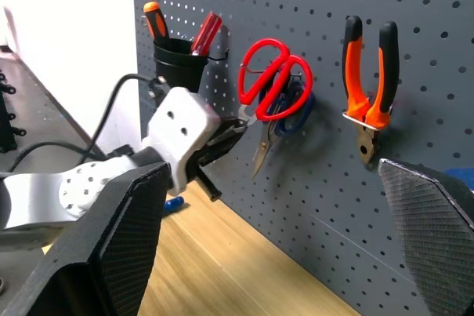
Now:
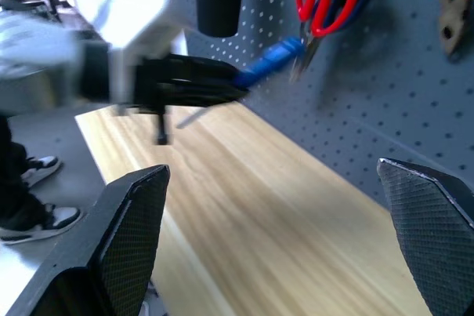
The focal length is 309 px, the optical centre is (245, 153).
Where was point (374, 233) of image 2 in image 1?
[314, 310]
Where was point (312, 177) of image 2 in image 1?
[258, 254]
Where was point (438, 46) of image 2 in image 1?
[358, 156]
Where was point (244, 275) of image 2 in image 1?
out of view
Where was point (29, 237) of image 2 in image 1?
out of view
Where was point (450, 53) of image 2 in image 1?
[367, 164]
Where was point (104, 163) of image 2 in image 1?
hidden
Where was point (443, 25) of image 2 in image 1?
[361, 144]
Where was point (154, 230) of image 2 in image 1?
on the gripper
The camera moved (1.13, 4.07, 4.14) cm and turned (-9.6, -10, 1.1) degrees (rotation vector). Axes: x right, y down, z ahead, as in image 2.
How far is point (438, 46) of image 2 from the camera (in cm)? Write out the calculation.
In image 1: (358, 156)
Lens distortion: small
Without the rotation = (358, 156) rotated by (9.6, 10, -1.1) degrees = (426, 99)
Shift in y = 99 - 46 = 53 px
Pixels from centre = 99 - 153 = -54 px
Depth = (focal length · move down - pixels from centre · move ahead) / shift = (309 · 4.07 - (-54) · 4.14) / 53 = (1257.63 - (-223.56)) / 53 = 1481.19 / 53 = 27.9 cm
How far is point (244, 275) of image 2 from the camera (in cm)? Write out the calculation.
In image 1: out of view, so can't triangulate
Depth by eye ≈ 33.4 cm
